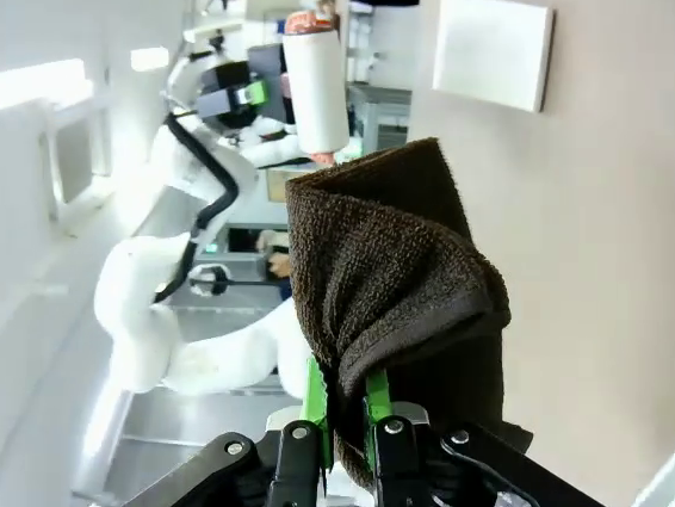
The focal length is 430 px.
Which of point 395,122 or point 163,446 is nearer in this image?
point 395,122

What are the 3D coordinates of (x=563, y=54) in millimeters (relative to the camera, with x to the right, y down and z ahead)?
(203, -179, 325)

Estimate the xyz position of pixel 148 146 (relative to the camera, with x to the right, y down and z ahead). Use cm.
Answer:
(-175.9, -100.0, 370.3)

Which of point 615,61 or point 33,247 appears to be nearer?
point 615,61

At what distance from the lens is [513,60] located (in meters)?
0.36

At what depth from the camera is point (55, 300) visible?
2.28 meters

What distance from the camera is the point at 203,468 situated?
85mm

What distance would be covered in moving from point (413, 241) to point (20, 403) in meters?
2.55

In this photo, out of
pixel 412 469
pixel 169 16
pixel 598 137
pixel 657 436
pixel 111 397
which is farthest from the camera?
pixel 169 16

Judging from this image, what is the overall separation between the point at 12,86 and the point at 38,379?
64.78 inches

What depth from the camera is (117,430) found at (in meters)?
2.66

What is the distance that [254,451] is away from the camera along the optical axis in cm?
9.3

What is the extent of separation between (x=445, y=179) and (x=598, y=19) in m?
0.28

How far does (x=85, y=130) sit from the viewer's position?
2574mm

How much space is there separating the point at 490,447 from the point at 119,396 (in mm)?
3350

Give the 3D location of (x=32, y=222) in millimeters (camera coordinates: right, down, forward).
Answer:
(-1732, -176, 2043)

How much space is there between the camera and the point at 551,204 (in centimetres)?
36.4

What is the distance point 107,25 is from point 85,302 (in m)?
2.06

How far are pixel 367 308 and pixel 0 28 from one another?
2492 millimetres

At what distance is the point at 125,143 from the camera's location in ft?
10.68

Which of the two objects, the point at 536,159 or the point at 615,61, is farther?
the point at 536,159

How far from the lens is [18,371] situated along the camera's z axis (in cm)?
183.6

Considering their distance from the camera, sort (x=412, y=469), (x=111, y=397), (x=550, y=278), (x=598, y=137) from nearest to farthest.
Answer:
(x=412, y=469)
(x=598, y=137)
(x=550, y=278)
(x=111, y=397)
